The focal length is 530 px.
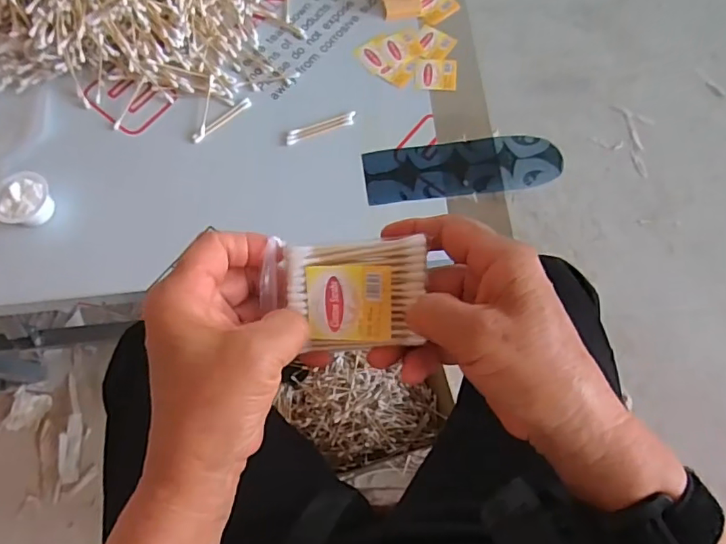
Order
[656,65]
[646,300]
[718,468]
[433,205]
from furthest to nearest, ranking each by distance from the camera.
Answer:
[656,65] > [646,300] > [718,468] > [433,205]

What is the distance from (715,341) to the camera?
2.958 feet

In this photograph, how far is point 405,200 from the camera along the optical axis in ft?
1.67

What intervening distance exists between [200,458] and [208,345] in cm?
4.6

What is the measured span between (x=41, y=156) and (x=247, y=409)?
459mm

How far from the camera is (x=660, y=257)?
37.40 inches

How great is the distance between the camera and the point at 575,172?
1.02 metres

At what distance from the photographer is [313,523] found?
344 mm

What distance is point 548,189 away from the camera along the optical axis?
100.7 centimetres

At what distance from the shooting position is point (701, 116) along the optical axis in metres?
1.06

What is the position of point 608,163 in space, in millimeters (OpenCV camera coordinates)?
(481, -213, 1031)

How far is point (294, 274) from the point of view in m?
0.27

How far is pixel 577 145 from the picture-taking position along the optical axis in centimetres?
103.5

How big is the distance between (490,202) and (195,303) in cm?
34.3

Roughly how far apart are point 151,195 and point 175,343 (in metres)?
0.35

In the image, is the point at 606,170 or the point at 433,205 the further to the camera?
the point at 606,170

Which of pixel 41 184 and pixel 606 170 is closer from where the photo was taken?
pixel 41 184

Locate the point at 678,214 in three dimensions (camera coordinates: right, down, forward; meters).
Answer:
(0.580, -0.106, 0.967)

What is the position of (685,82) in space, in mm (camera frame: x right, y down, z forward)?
(668, -393, 1089)

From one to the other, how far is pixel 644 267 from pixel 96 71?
2.962ft

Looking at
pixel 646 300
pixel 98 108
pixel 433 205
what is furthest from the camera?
pixel 646 300

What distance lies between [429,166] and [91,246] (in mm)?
350
